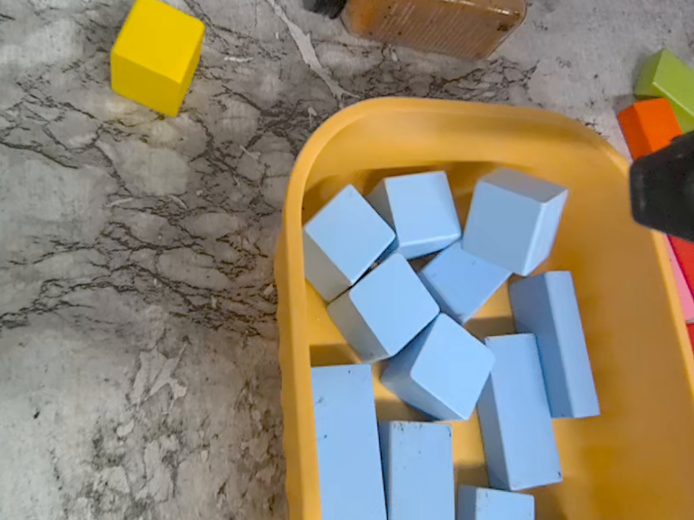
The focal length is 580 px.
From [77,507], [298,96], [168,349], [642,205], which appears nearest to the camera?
[642,205]

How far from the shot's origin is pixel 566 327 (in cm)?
26.4

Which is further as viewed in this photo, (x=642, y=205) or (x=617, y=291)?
(x=617, y=291)

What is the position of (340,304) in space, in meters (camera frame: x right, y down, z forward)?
(-0.004, 0.016, 0.236)

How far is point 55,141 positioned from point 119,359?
88 mm

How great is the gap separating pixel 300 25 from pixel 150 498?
0.212 meters

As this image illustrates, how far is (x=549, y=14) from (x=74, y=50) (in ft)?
0.881

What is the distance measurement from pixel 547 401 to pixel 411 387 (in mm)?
68

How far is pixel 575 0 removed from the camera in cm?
36.1

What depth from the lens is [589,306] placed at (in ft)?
0.902

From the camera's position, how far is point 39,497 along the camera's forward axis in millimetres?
199

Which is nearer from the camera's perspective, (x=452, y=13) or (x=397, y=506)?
(x=397, y=506)

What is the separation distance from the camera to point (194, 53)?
23.3 centimetres

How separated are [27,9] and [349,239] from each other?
6.60 inches

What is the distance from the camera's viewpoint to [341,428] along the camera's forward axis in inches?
9.01

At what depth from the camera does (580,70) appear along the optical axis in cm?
34.8

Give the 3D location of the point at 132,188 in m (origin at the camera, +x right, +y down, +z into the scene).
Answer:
(-0.090, -0.028, 0.235)

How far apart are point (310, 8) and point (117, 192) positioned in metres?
0.124

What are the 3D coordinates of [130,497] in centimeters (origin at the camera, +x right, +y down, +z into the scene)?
(-8.0, 8.1, 21.0)

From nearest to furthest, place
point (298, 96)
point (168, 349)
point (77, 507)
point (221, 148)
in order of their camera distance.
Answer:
point (77, 507)
point (168, 349)
point (221, 148)
point (298, 96)

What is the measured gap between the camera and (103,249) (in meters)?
0.225

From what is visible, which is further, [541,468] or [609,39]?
[609,39]

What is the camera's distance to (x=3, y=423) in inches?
7.85
